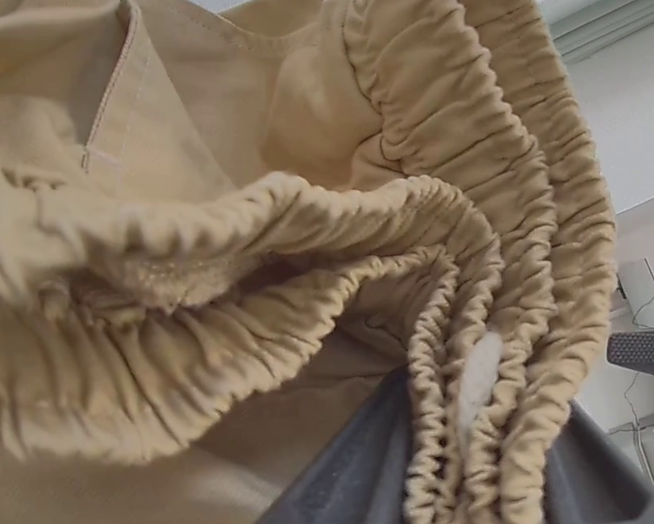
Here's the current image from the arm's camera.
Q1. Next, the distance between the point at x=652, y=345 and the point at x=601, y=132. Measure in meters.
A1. 1.80 m

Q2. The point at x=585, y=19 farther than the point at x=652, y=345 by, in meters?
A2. 1.13 m

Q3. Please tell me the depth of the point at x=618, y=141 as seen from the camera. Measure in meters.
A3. 1.45 m

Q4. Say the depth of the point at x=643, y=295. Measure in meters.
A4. 1.60 m

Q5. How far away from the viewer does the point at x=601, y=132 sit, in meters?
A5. 1.48 m

